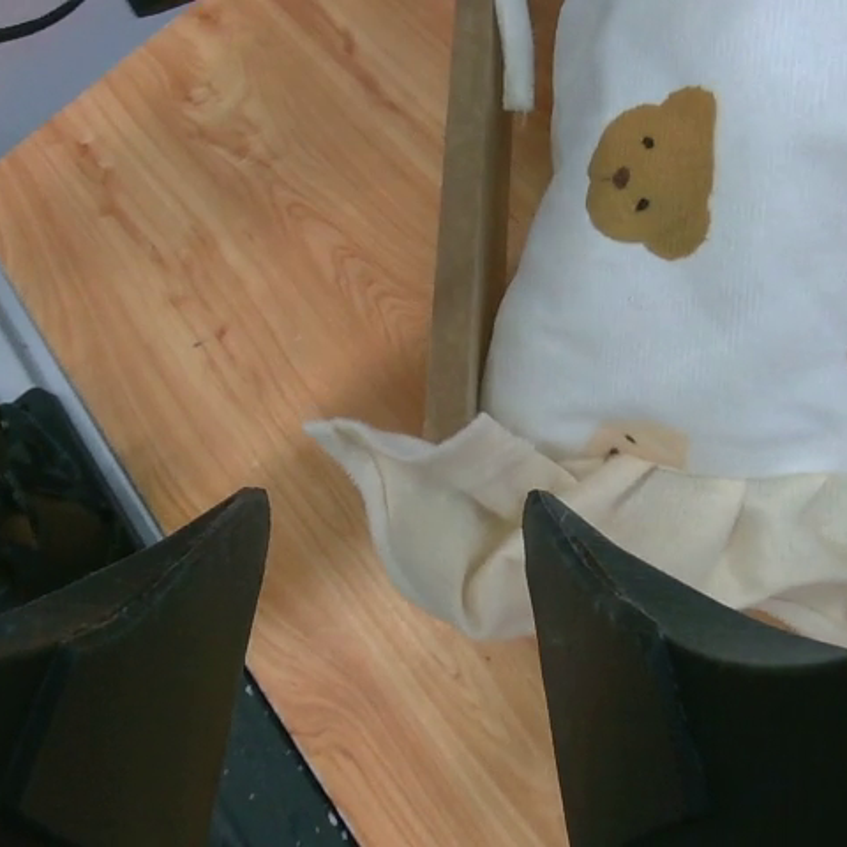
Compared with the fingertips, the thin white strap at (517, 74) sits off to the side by 3.8 centimetres right.
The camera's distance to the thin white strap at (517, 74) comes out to 23.3 centimetres.
